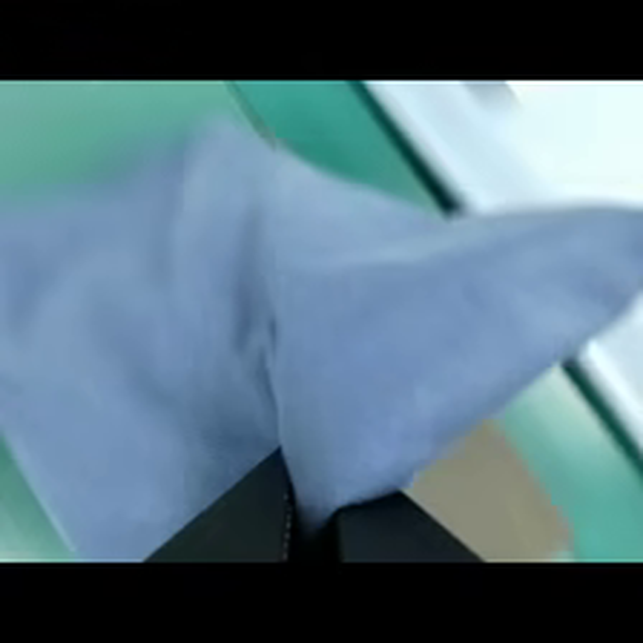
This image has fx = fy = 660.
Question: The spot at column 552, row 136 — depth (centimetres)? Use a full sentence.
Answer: The spot at column 552, row 136 is at a depth of 47.1 cm.

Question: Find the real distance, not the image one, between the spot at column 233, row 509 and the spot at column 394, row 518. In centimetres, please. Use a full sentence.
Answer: The spot at column 233, row 509 and the spot at column 394, row 518 sit about 3.0 cm from each other.

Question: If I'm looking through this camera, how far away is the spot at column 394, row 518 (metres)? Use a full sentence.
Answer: The z-distance from the camera to the spot at column 394, row 518 is 0.119 m.

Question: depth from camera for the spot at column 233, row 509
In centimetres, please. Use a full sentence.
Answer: The spot at column 233, row 509 lies at roughly 12.4 cm from the camera.

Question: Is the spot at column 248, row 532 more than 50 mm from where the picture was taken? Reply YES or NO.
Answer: YES

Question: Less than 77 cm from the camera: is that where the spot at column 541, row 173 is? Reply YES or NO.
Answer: YES

